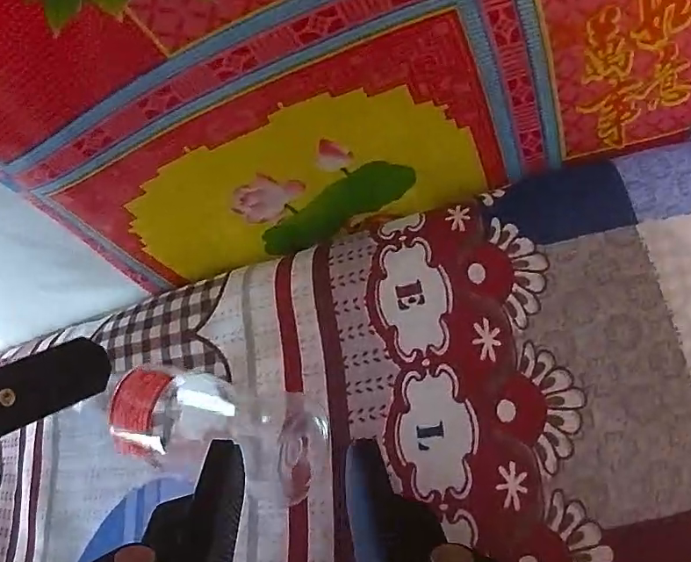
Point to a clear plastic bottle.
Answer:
(209,422)

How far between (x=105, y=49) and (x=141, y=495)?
0.499 feet

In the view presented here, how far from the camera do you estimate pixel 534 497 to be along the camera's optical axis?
128 millimetres

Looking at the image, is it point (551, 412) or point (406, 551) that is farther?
point (551, 412)

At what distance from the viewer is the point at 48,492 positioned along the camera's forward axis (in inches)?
7.71

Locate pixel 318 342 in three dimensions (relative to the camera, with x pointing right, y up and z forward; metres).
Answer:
(-0.009, -0.020, 0.177)

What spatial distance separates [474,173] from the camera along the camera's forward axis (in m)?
0.167

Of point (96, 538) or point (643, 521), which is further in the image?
point (96, 538)

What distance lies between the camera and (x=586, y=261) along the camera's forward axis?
15.4 centimetres

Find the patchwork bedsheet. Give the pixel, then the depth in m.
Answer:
(647, 396), 0.128 m

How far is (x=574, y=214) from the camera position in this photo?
16.2 centimetres

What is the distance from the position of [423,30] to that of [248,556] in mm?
159

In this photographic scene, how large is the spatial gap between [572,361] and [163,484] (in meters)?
0.144

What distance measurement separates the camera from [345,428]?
0.159 m

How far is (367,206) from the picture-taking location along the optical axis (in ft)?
0.582

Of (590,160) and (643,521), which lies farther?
(590,160)

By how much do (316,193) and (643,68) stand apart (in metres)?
0.109

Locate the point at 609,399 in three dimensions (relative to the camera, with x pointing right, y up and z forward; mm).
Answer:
(73, -31, 132)

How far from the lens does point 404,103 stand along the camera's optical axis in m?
0.141
